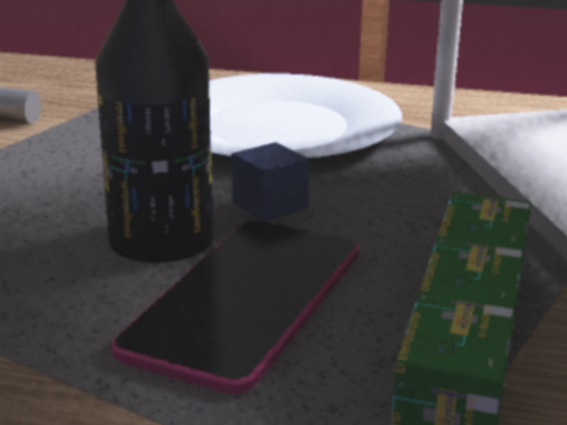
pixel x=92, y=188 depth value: 652 mm.
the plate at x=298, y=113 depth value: 780 mm.
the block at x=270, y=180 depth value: 599 mm.
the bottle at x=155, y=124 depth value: 520 mm.
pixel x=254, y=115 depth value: 776 mm.
